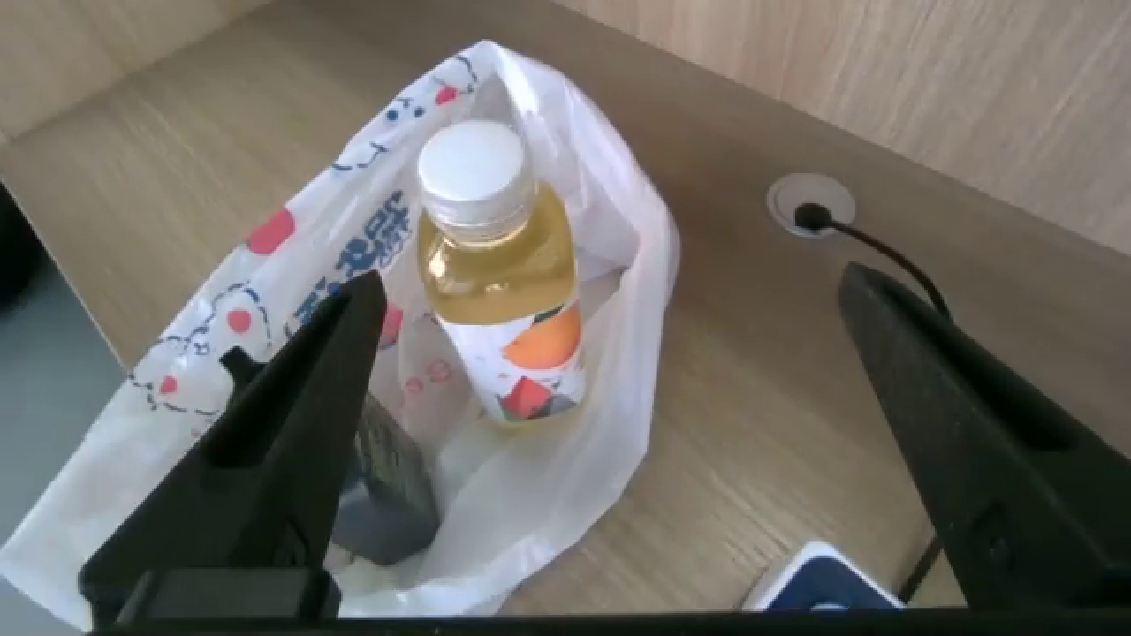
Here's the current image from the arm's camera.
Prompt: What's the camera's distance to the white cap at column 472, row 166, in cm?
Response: 18.4

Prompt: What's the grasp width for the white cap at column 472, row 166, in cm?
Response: 3.5

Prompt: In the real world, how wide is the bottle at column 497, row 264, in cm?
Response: 5.5

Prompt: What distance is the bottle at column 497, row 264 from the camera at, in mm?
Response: 202

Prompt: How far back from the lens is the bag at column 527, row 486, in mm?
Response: 279

